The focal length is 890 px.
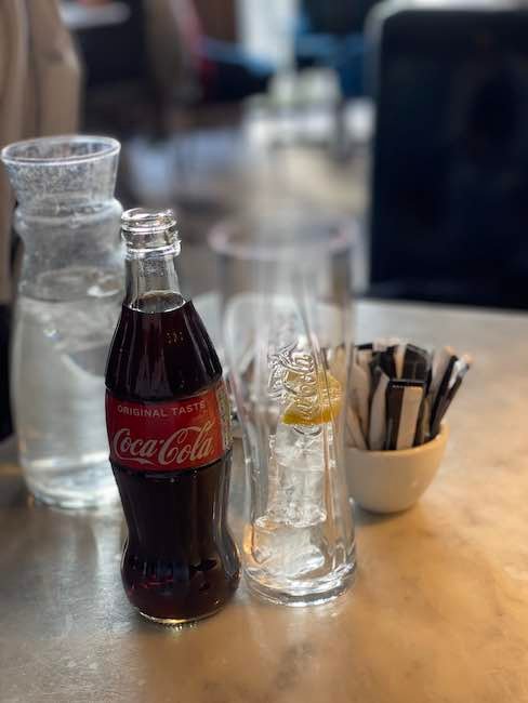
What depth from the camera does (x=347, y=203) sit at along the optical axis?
3.75 metres

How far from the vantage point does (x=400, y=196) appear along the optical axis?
1604mm

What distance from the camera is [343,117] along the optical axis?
431 cm

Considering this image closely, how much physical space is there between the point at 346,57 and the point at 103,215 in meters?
3.63

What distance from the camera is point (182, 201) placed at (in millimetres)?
3848

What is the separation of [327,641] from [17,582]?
0.23 m

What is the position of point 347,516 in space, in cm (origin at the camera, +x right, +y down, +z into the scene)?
(6, 11, 61)

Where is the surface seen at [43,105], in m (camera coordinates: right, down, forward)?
(-0.23, -0.25, 0.91)

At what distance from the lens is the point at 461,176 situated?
1.59m

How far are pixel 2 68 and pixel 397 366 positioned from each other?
47 centimetres

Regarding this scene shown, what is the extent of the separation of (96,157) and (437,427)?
32 centimetres

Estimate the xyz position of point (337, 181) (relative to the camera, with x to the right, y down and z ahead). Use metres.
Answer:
(0.34, -0.78, 4.08)

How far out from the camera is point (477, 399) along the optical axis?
85cm

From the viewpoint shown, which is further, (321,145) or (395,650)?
(321,145)

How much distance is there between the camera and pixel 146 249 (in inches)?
20.5

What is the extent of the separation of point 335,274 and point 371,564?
2.48 meters

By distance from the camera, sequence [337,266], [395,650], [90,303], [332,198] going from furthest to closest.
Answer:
[332,198]
[337,266]
[90,303]
[395,650]

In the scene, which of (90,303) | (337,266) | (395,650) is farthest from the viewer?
(337,266)

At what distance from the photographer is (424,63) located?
155cm

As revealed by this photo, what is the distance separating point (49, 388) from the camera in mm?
719

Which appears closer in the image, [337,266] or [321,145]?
[337,266]

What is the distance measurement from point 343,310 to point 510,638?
706 mm

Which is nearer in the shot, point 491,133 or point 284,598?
point 284,598
